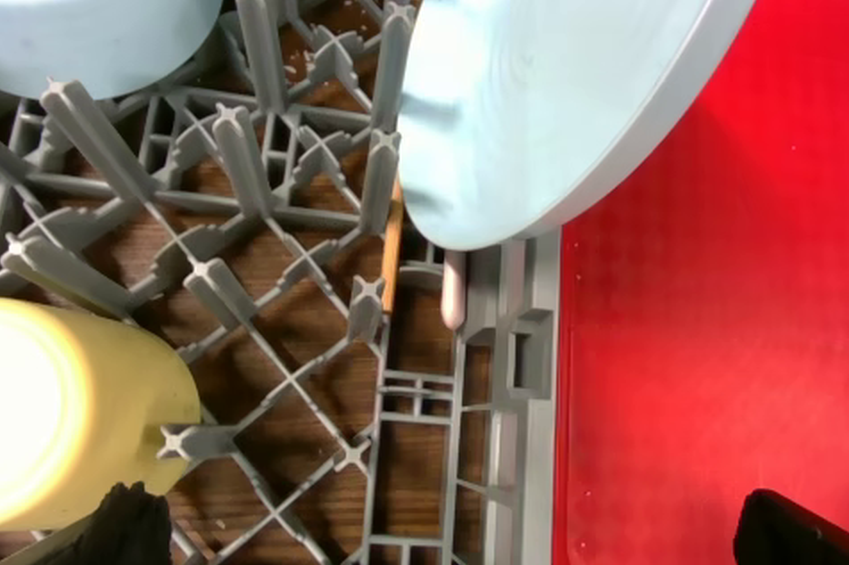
Q: In gripper terms, how much left/right and up/down until the tool tip points at the plate seen at [559, 104] (millimetres)?
A: 32 millimetres right, 54 millimetres up
Q: The yellow cup seen at [6, 416]: how far in front of the fingers, along the direction the hand points (millimetres)?
A: Approx. 41 millimetres
Q: left or right to line up w/ the wooden chopstick seen at [391, 264]?
A: Left
Q: how far is the yellow cup seen at [6, 416] off the gripper centerline, left or right (millimetres)?
A: 106 millimetres left
